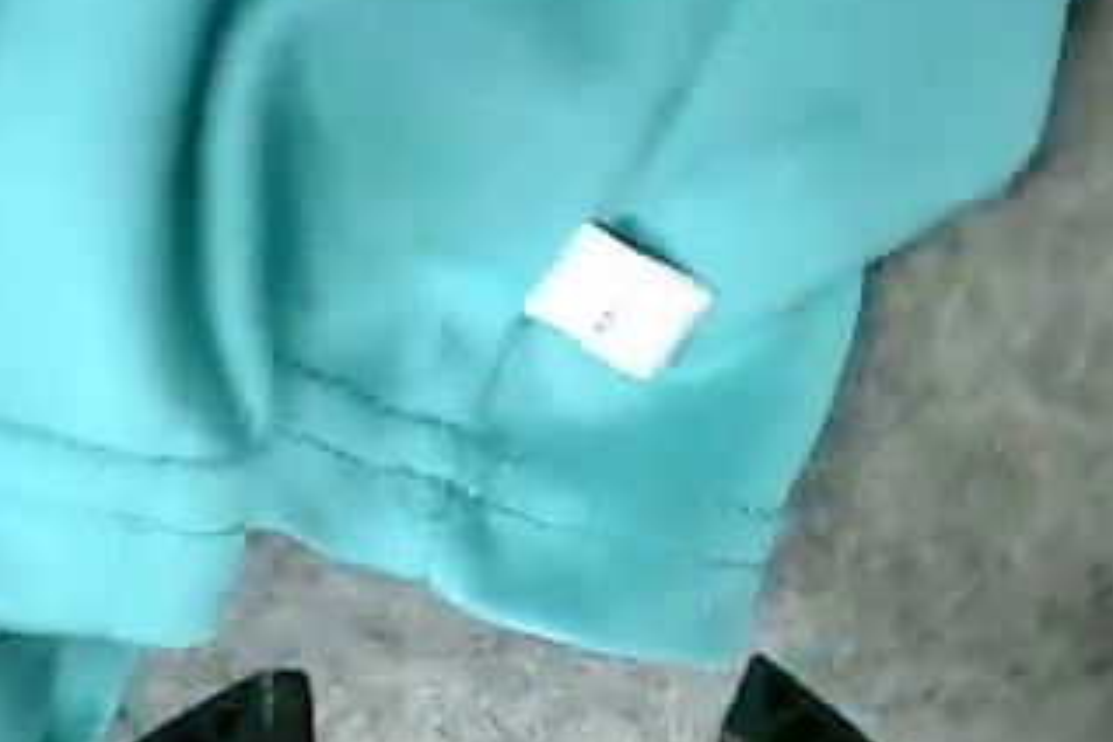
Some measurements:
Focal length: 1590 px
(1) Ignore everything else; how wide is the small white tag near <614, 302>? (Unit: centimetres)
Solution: 1.6 centimetres.
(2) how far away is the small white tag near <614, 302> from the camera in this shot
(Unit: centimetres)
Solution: 16.6 centimetres.
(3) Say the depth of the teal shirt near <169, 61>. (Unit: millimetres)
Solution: 144 millimetres.
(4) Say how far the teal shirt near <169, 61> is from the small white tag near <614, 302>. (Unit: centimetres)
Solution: 5.3 centimetres.
